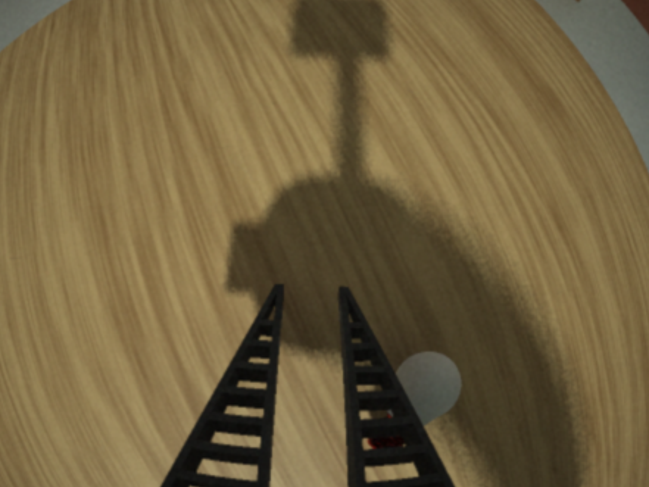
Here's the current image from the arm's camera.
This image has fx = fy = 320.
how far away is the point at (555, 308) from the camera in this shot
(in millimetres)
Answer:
156 millimetres
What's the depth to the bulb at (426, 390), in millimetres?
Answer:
114 millimetres
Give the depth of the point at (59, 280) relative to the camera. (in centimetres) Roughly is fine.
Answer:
14 centimetres
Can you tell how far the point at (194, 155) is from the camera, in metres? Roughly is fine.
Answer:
0.15 metres
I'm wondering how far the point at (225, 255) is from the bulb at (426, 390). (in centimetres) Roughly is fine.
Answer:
11 centimetres
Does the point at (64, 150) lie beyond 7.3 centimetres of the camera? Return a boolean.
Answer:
true
